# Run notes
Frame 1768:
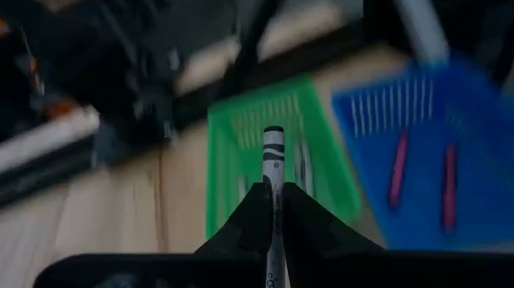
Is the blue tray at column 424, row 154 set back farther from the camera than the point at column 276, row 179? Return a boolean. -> true
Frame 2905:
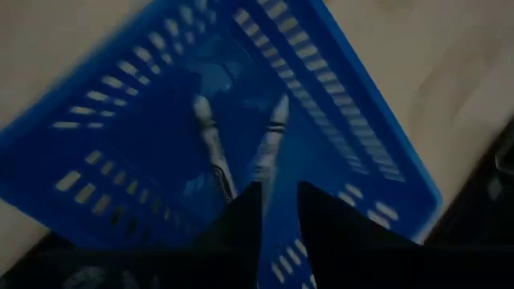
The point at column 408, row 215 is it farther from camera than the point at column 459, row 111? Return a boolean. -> false
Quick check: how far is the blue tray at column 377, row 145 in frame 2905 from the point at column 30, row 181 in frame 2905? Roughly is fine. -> distance from the blue tray at column 377, row 145 in frame 2905 to the point at column 30, row 181 in frame 2905 is roughly 136 millimetres
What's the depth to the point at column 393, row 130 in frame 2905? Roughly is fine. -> The scene depth at the point at column 393, row 130 in frame 2905 is 112 millimetres.
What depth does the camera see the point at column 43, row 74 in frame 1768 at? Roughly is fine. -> Looking through the camera, the point at column 43, row 74 in frame 1768 is about 287 millimetres away.
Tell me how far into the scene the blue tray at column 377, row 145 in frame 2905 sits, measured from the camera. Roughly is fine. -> Measured from the camera, the blue tray at column 377, row 145 in frame 2905 is 127 millimetres away.
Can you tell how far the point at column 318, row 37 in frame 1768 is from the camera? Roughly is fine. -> The range from the camera to the point at column 318, row 37 in frame 1768 is 395 millimetres.
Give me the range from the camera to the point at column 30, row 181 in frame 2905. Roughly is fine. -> The camera sees the point at column 30, row 181 in frame 2905 at a depth of 75 millimetres.
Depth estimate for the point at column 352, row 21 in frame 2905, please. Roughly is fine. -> The camera's distance to the point at column 352, row 21 in frame 2905 comes out to 158 millimetres.
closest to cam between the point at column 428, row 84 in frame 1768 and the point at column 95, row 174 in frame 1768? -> For the point at column 428, row 84 in frame 1768 versus the point at column 95, row 174 in frame 1768, closer to the camera is the point at column 428, row 84 in frame 1768.
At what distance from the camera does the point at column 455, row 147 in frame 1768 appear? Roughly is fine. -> From the lens, the point at column 455, row 147 in frame 1768 is about 243 millimetres away.
